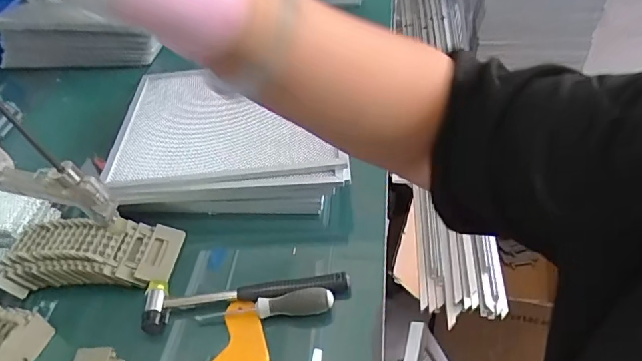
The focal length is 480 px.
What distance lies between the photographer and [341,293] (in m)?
0.576

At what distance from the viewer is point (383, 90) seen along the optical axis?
0.319m

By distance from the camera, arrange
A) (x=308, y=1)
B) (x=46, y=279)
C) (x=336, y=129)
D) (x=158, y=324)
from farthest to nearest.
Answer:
(x=46, y=279) > (x=158, y=324) > (x=336, y=129) > (x=308, y=1)

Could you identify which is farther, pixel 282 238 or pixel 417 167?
pixel 282 238

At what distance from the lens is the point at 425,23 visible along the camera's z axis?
131.5cm

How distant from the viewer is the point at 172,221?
0.703 metres

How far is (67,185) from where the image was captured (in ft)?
0.784

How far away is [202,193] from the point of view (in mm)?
641

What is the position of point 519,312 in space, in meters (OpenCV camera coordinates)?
(0.349, 0.232, 0.842)

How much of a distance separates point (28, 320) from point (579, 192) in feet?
1.836

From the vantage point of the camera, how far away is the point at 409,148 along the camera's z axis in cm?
34.5

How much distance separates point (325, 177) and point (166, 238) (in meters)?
0.228

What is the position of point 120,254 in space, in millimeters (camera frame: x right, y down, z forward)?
(-255, 94, 611)

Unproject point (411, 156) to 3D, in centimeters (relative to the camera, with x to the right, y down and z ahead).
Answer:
(6.6, -1.7, 35.0)

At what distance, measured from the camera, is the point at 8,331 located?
51.7 cm

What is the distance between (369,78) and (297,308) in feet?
1.060

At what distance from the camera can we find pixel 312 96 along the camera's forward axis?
0.967 ft

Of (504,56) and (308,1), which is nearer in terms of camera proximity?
(308,1)

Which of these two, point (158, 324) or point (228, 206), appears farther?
point (228, 206)

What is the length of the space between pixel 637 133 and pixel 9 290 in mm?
668

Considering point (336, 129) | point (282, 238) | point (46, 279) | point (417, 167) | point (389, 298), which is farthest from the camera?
point (389, 298)

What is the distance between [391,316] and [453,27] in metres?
0.799

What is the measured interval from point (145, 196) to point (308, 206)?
22.0 cm
